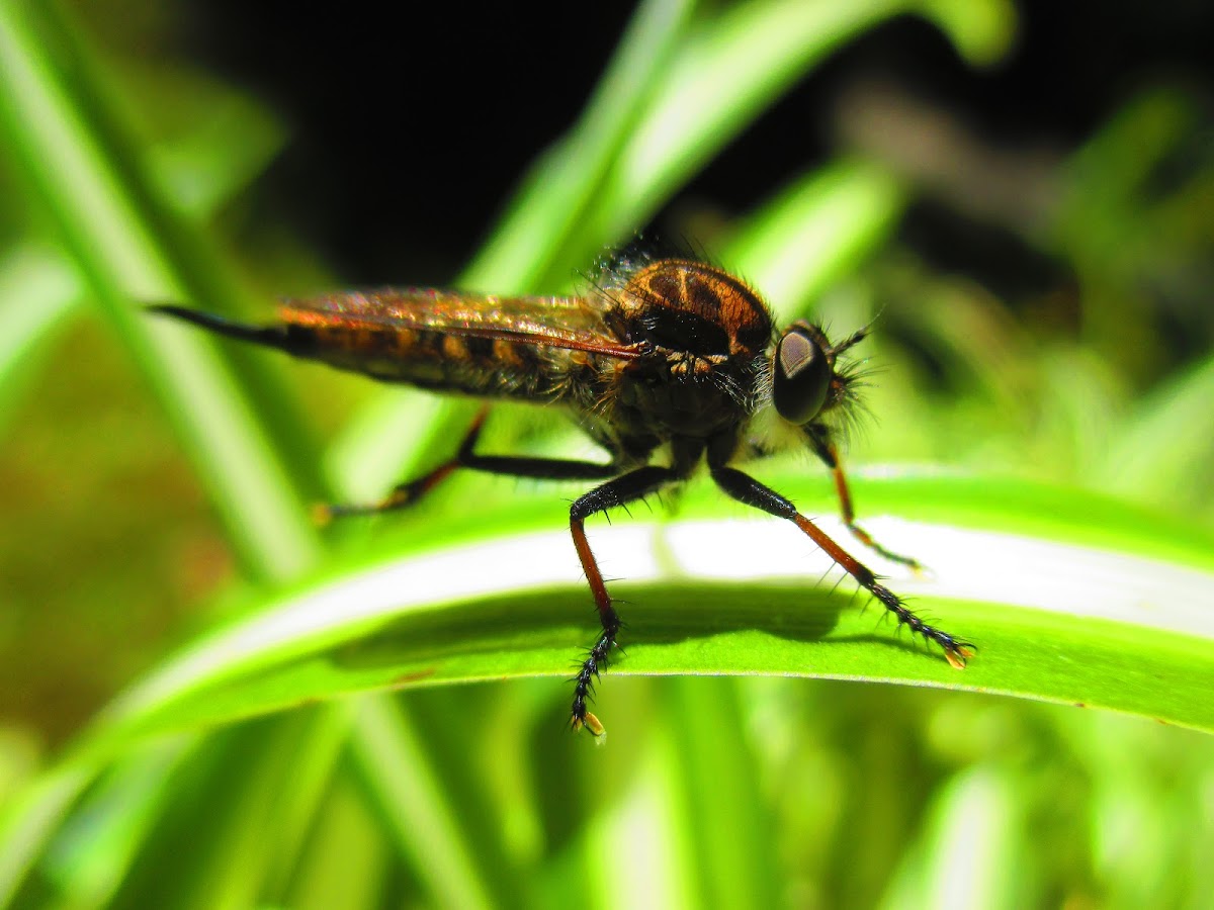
- At what distance from the camera does the robber fly appear? (Unit: centimetres)
- Close to 3.2 centimetres.
